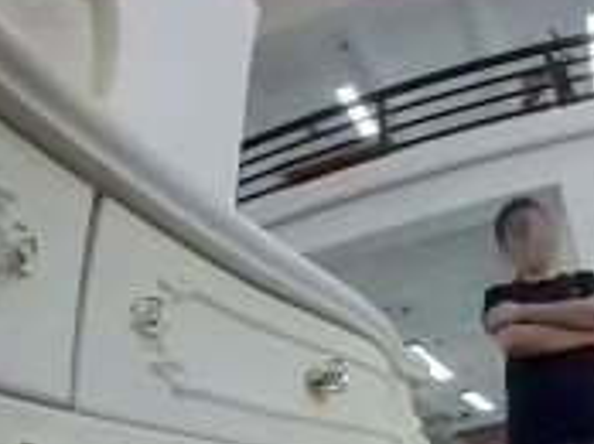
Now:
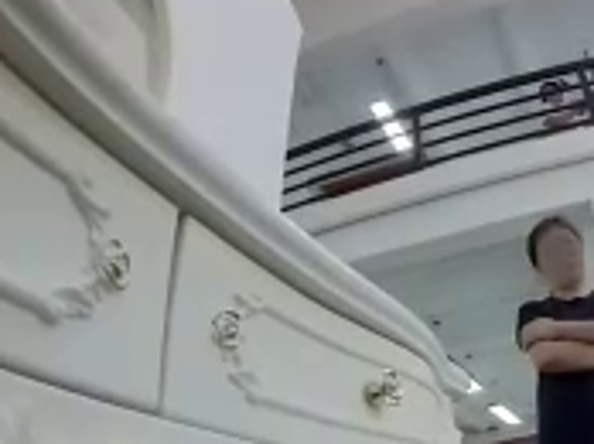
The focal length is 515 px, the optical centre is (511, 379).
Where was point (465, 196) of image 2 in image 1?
[432, 180]
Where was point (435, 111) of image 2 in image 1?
[401, 94]
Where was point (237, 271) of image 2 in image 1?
[161, 254]
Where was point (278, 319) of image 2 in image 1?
[208, 304]
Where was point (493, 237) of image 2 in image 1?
[460, 221]
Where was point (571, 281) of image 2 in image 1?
[539, 264]
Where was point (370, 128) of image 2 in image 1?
[334, 113]
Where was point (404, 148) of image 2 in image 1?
[369, 133]
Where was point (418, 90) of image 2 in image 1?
[383, 74]
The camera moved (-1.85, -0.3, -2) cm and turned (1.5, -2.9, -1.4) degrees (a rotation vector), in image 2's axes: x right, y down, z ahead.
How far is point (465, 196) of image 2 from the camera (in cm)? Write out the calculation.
Match in image 1: (432, 180)
Lens distortion: too large to triangulate
Depth: about 310.3 cm
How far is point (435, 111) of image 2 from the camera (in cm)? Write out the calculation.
Match in image 1: (401, 94)
Lens distortion: too large to triangulate
Depth: about 363.7 cm
